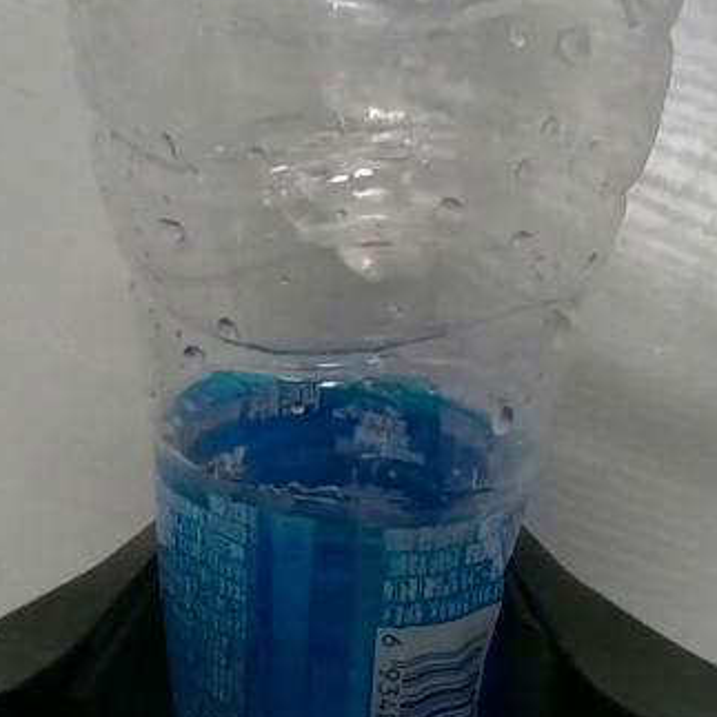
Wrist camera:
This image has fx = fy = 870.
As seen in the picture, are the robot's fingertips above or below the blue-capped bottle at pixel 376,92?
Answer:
below
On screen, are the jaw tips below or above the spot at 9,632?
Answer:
above
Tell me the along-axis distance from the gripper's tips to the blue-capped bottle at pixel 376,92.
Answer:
~2.8 in
